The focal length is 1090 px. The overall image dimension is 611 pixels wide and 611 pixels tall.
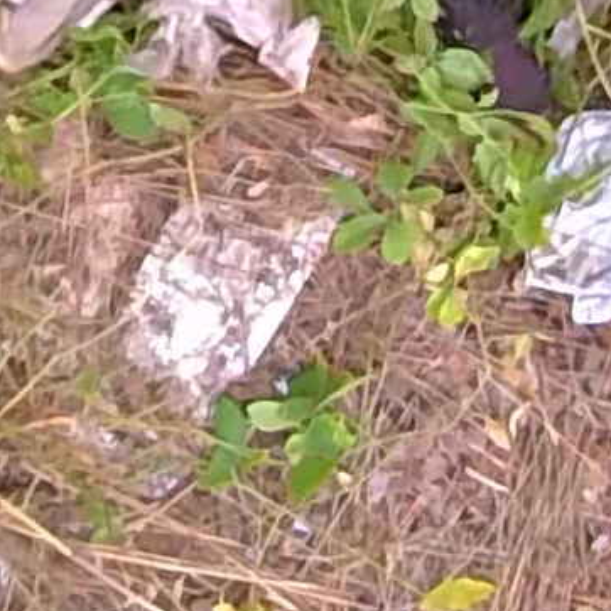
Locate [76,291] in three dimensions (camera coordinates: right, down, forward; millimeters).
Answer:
(-189, -12, 890)

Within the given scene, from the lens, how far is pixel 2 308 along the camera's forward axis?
2.900 feet

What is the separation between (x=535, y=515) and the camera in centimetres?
89.6

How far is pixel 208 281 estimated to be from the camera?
0.900 m

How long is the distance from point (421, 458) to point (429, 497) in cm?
3.3

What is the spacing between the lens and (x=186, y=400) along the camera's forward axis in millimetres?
892

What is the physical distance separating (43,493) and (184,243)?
233 mm

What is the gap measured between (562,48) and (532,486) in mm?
360

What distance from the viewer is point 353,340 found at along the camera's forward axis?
0.905 meters

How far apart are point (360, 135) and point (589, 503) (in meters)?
0.355

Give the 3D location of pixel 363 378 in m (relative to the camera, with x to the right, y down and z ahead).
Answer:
(0.046, 0.060, 0.882)

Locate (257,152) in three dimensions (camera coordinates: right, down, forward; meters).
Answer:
(-0.040, -0.123, 0.893)

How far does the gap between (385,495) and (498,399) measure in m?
0.122

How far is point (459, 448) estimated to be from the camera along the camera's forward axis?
910 millimetres

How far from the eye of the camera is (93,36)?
2.817 ft

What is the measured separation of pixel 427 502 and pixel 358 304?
0.572ft

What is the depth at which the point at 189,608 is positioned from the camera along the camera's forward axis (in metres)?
0.875

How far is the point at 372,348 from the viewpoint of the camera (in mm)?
903
